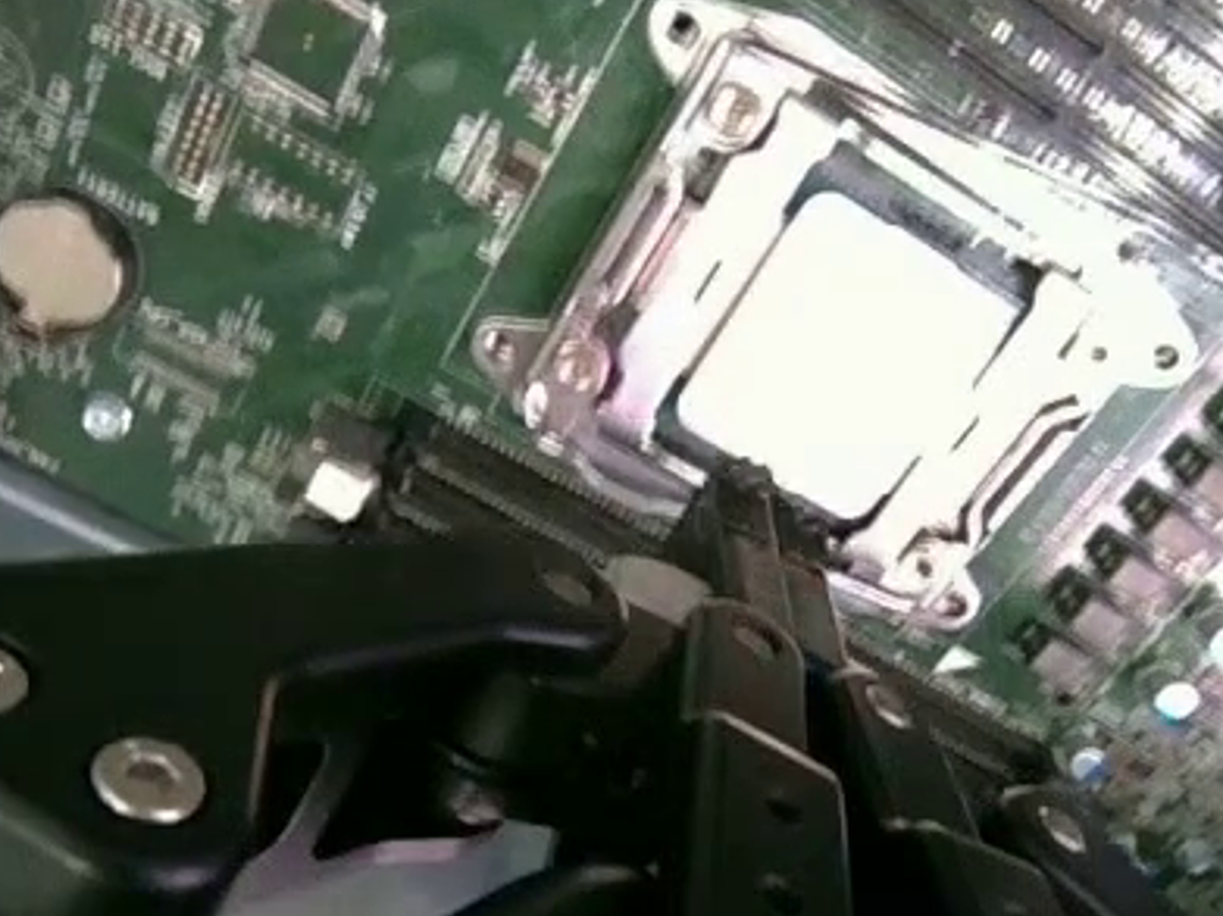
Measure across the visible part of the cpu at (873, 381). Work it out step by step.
Real size ≈ 4.2 cm
Opposite edges: (742, 294), (953, 434)
Apparent size = √((953 − 742)² + (434 − 294)²) = 253 px
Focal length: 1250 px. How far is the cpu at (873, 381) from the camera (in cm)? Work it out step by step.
Depth = focal length × real size ÷ apparent size = 1250 × 4.2 ÷ 253 = 20.8 cm
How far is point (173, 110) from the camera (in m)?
0.186
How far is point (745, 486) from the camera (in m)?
0.156
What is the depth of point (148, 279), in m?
0.199
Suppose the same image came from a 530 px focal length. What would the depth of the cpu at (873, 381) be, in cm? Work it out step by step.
Depth = focal length × real size ÷ apparent size = 530 × 4.2 ÷ 253 = 8.8 cm
